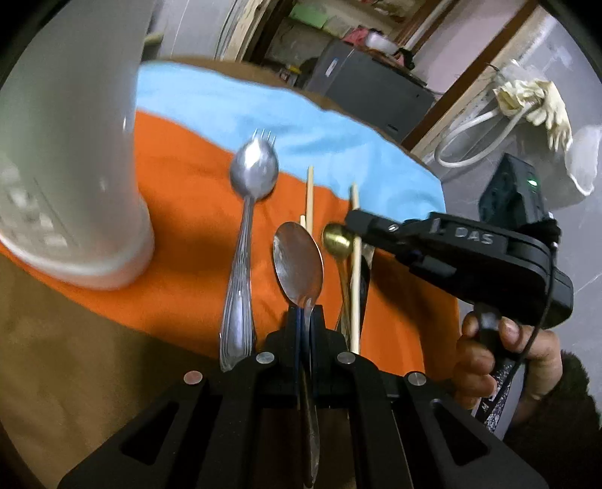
How far back from the spot at pixel (154, 206) is the spot at pixel (379, 241) along the optical axis? Use a full sentence.
Compared with the spot at pixel (154, 206), the spot at pixel (379, 241) is farther from the lens by 0.038 meters.
Depth reading at the spot at pixel (434, 129)? Use a full sentence.
From the lens, the spot at pixel (434, 129) is about 0.629 meters away.
Which object, the spot at pixel (347, 88) or the spot at pixel (341, 378), has more distance to the camera? Use a full sentence.
Between the spot at pixel (347, 88) and the spot at pixel (341, 378), the greater distance from the camera belongs to the spot at pixel (347, 88).
Depth estimate for the spot at pixel (297, 373), please. Use a full sentence.
Looking through the camera, the spot at pixel (297, 373) is about 0.072 meters away.
Give the depth of the spot at pixel (235, 190) relative to the camera. Use a full sentence.
Seen from the camera, the spot at pixel (235, 190) lies at a depth of 0.153 meters.
Measure how far the spot at pixel (297, 373) and the spot at pixel (379, 241) are from each other. Use a full sentence.
The spot at pixel (379, 241) lies at a distance from the spot at pixel (297, 373) of about 0.115 meters.
Calculate the distance from the spot at pixel (341, 378) to the spot at pixel (154, 206). Use a full sentence.
The spot at pixel (154, 206) lies at a distance from the spot at pixel (341, 378) of about 0.137 meters.
